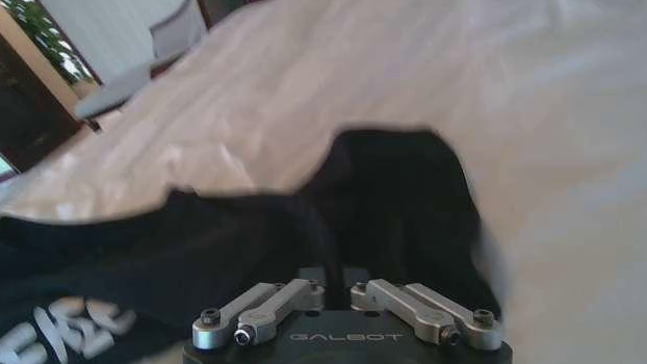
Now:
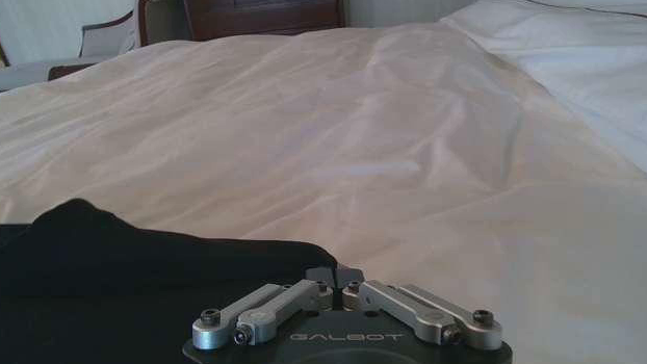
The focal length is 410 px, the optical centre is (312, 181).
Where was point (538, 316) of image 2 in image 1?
out of view
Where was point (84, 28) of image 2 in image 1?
[151, 28]
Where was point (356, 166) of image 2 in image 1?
[488, 38]
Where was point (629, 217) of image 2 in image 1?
out of view
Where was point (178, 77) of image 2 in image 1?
[277, 30]
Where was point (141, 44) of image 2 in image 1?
[207, 26]
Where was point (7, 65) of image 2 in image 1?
[100, 83]
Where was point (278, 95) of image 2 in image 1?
[380, 11]
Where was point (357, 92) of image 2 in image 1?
out of view
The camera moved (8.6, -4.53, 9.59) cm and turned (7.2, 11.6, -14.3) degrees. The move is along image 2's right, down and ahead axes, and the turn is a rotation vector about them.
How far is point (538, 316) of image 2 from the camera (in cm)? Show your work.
Same point in image 1: out of view, so can't triangulate
Depth ≈ 21.1 cm
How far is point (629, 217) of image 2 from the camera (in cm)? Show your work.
Same point in image 1: out of view, so can't triangulate
Depth ≈ 28.6 cm
